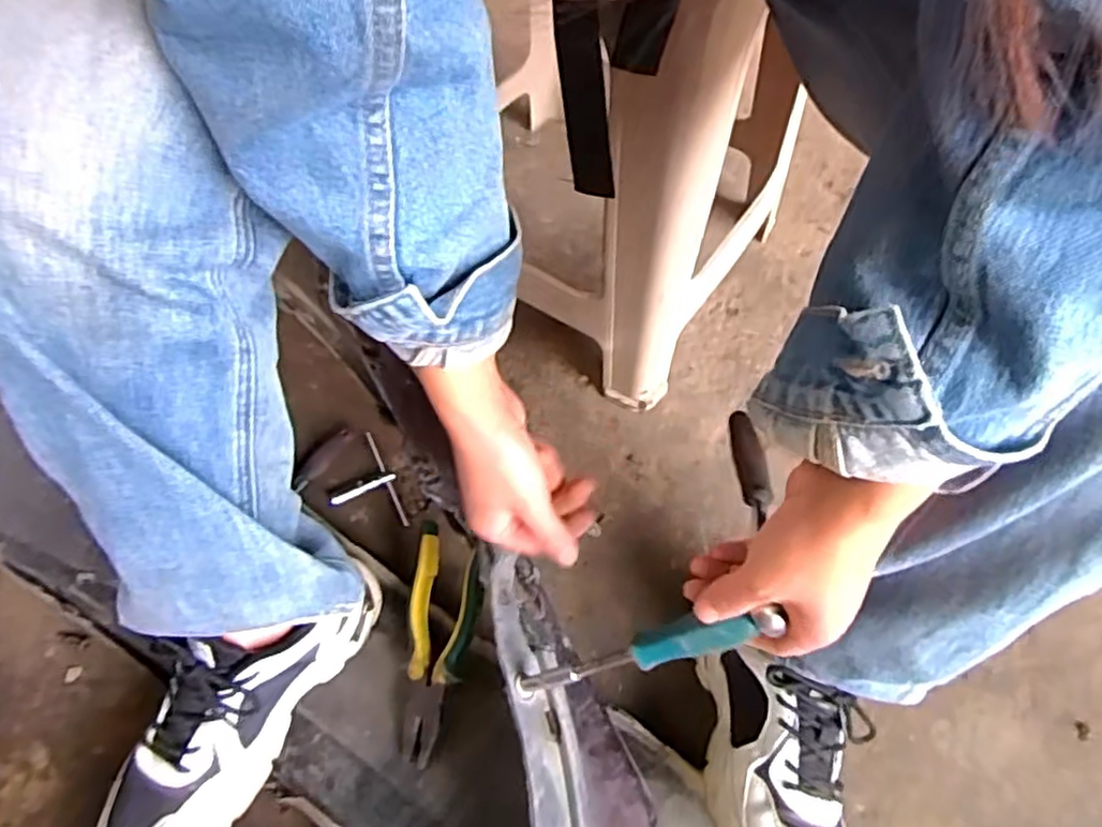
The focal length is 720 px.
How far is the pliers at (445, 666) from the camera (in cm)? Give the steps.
Edges: (438, 534), (401, 751)
Real size across the view ≈ 18.5 cm
Size in the image = √((438 - 401)² + (751 - 534)²) = 220 px
Distance from the camera = focal length × real size / size in the image = 720 × 18.5 / 220 = 60.5 cm
